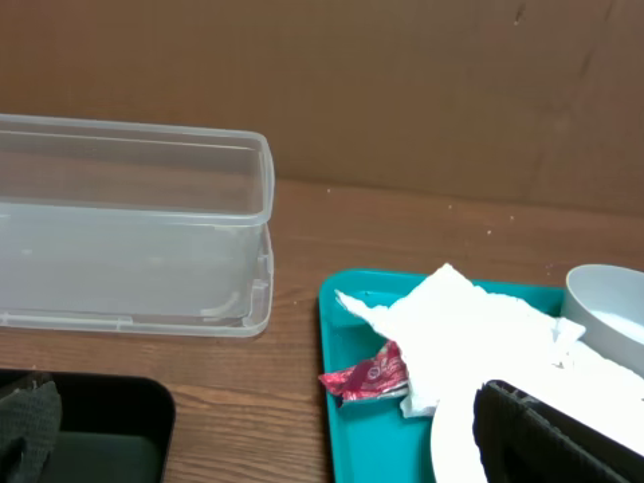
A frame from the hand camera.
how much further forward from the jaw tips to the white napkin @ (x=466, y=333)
roughly 198 mm
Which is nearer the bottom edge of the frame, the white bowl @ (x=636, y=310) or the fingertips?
the fingertips
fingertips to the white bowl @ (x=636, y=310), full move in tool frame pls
322 mm to the right / 148 mm down / 245 mm forward
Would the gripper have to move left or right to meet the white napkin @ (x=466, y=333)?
right
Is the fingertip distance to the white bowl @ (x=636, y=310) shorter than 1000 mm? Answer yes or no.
yes
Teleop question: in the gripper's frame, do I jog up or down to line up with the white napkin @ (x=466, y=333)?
down
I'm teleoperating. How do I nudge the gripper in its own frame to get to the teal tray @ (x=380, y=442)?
68 mm to the right / 157 mm down / 117 mm forward
